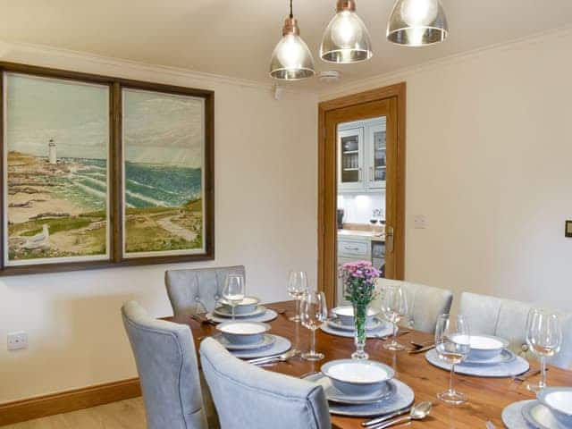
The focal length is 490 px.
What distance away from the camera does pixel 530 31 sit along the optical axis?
274 cm

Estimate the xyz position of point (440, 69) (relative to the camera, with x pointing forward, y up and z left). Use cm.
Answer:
(331, 98, -104)

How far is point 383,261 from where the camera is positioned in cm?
379

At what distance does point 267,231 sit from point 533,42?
229cm

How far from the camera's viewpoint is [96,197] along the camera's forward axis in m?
3.25

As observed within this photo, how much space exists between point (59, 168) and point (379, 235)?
7.68 feet

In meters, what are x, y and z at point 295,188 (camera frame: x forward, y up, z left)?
(4.20, 0.23, -0.08)

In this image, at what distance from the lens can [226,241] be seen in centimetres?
382

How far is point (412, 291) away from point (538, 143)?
47.9 inches

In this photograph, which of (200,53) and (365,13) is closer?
(365,13)

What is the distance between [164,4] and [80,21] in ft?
1.83

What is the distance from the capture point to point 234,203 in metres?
3.85

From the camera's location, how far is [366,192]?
155 inches

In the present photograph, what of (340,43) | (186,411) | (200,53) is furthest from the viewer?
(200,53)

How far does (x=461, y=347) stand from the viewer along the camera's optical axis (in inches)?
54.8

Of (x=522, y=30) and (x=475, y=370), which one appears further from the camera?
(x=522, y=30)

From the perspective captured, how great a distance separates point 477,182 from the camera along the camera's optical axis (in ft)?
10.2

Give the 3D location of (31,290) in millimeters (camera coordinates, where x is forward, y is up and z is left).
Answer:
(3061, -472, 1588)

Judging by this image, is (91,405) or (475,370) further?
(91,405)

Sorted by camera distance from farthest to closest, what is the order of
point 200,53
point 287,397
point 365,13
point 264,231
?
point 264,231
point 200,53
point 365,13
point 287,397

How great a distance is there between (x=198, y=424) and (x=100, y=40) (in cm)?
234

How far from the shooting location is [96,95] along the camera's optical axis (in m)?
3.23

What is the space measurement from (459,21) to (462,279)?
1.58 meters
